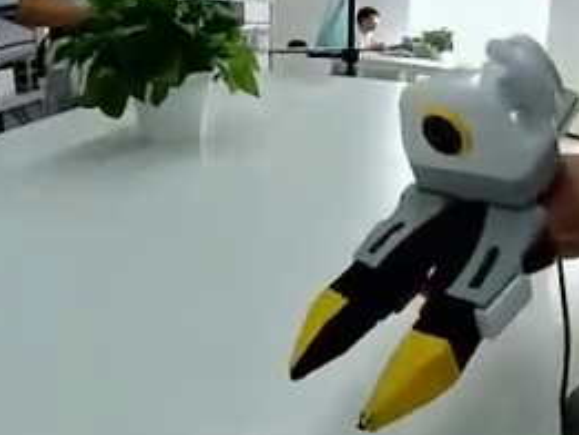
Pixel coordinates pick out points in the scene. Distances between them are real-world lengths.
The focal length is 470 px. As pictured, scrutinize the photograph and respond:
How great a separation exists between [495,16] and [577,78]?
1.144 m

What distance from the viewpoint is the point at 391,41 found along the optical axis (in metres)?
5.200

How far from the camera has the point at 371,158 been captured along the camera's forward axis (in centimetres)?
74.6

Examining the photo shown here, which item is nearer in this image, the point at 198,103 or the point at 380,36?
the point at 198,103

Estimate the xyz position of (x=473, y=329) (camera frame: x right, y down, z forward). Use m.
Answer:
(0.080, 0.047, 0.189)

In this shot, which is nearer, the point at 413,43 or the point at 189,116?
the point at 189,116

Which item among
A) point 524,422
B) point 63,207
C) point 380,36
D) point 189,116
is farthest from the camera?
point 380,36

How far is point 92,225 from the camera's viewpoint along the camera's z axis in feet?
1.659

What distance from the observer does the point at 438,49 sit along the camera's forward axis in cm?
390.0

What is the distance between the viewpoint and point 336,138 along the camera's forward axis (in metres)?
0.866

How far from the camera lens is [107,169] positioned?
27.43 inches

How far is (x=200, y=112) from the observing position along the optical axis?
2.725 feet

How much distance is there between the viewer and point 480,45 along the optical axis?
4.774 m

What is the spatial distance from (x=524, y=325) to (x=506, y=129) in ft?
0.683

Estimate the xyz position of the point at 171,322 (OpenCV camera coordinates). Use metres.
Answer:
(-0.089, 0.078, 0.338)

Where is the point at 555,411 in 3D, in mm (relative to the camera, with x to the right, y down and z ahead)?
(173, 121, 249)

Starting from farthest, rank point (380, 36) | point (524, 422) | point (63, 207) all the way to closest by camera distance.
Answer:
1. point (380, 36)
2. point (63, 207)
3. point (524, 422)

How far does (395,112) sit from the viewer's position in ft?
3.779

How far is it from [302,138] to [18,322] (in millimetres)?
616

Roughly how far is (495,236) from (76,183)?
23.81 inches

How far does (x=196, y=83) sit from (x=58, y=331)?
574 mm

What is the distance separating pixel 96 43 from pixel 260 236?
474 millimetres

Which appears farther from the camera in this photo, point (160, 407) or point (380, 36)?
point (380, 36)
